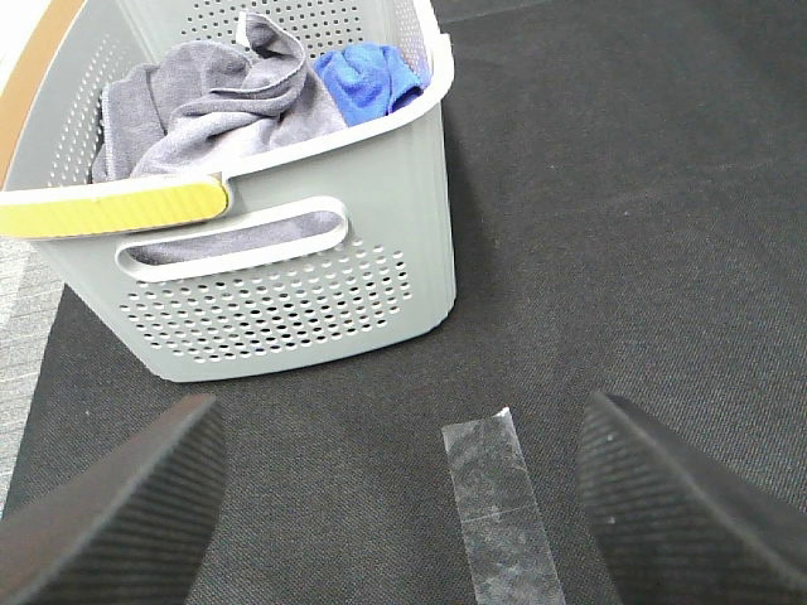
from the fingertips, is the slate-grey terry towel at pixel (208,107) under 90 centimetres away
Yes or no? yes
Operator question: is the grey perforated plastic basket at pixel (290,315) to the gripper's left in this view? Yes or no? yes
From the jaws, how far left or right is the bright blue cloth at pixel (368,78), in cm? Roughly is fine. left: 2 centimetres
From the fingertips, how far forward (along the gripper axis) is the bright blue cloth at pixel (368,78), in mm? 429 millimetres
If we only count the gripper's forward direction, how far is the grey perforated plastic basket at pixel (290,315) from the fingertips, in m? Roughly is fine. 0.25 metres
